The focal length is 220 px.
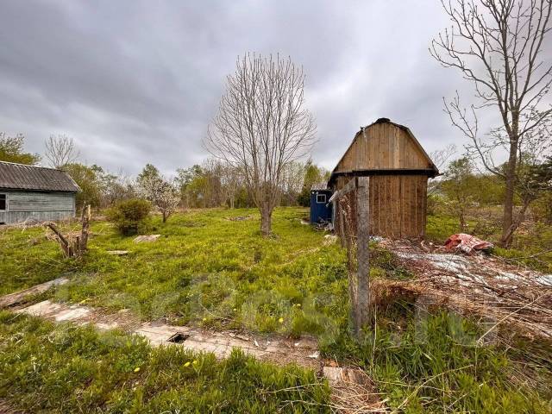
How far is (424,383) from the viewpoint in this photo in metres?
1.92

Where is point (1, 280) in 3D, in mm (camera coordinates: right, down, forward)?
(-6379, 1712, 5102)

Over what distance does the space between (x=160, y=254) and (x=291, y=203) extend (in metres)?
30.0

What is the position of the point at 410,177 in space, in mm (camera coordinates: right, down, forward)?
(5098, -1131, 8352)

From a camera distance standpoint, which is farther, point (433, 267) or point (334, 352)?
point (433, 267)

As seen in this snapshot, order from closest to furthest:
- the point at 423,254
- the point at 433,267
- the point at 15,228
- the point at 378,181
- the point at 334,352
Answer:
the point at 334,352, the point at 433,267, the point at 423,254, the point at 378,181, the point at 15,228

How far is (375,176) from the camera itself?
8641 mm

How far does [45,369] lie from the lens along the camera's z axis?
241 centimetres

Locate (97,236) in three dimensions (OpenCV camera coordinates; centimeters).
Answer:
(-808, 135, 997)

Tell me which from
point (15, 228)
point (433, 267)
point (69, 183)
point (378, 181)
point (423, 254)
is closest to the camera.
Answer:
point (433, 267)

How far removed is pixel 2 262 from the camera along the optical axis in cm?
606

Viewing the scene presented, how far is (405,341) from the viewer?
233 centimetres

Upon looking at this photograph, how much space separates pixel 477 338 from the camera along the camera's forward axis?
225 centimetres

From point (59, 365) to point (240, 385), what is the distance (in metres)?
2.11

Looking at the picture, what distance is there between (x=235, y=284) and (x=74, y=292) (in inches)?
129

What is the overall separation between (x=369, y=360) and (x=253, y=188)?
29.5 feet

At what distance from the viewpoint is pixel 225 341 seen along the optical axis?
9.57ft

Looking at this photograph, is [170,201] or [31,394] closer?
[31,394]

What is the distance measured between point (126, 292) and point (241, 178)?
26328mm

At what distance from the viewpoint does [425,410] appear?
1.77 metres

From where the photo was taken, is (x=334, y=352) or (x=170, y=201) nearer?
(x=334, y=352)

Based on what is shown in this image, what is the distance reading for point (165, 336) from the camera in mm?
3061

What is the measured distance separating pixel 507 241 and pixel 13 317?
1200 centimetres
